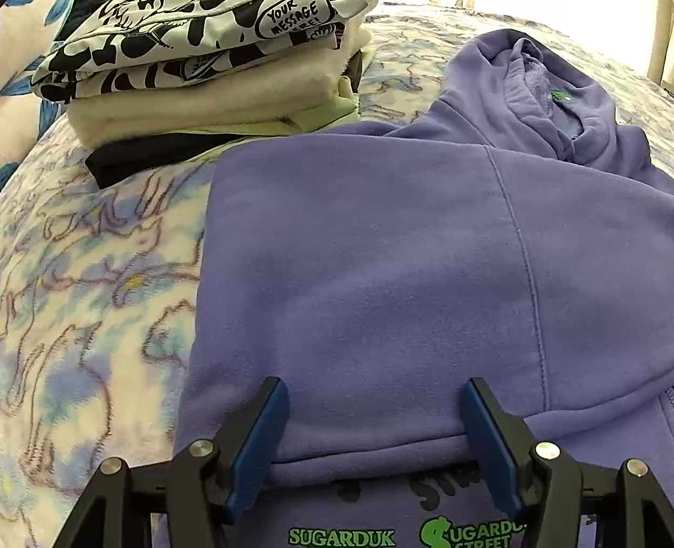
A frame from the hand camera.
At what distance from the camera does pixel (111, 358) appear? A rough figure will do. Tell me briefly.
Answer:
In camera coordinates, pixel (111, 358) has a depth of 14cm.
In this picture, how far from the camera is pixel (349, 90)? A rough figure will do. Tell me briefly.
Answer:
The photo places pixel (349, 90) at a depth of 25cm.
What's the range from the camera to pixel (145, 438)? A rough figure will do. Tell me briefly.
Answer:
The distance from the camera to pixel (145, 438) is 12cm.
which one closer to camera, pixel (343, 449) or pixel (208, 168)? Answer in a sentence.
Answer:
Of pixel (208, 168) and pixel (343, 449), the one nearer the lens is pixel (343, 449).
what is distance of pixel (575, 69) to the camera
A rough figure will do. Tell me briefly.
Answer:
From the viewpoint of this photo, pixel (575, 69) is 30cm away.
